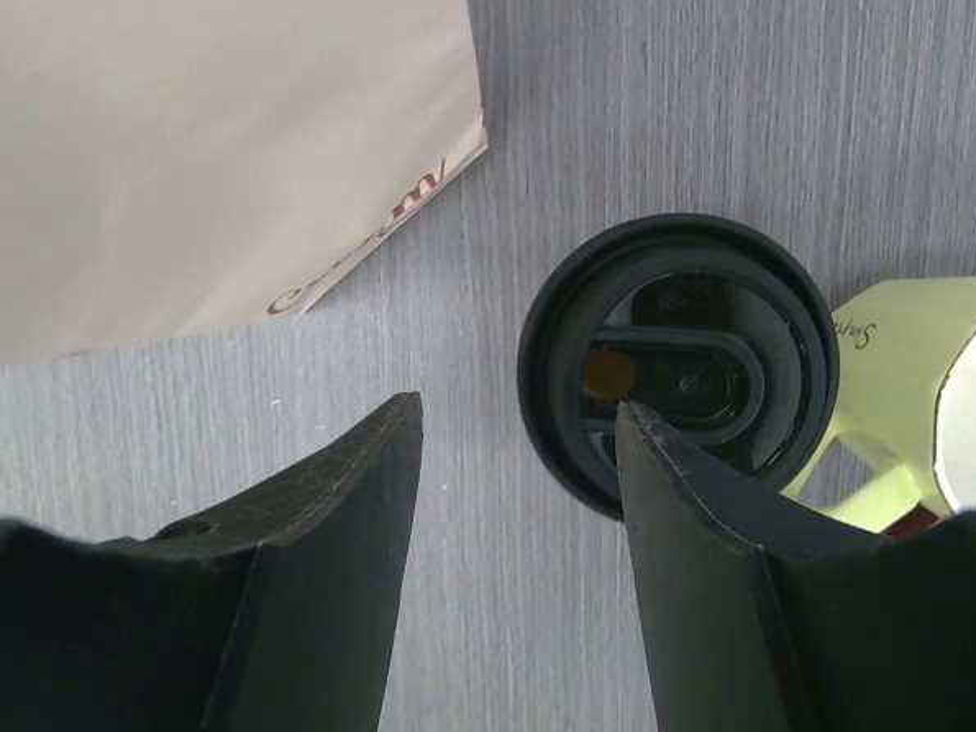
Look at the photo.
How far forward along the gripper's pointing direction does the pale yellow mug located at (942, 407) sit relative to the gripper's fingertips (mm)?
Around 16 millimeters forward.

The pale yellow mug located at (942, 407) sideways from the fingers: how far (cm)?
Maybe 11.6 centimeters right.

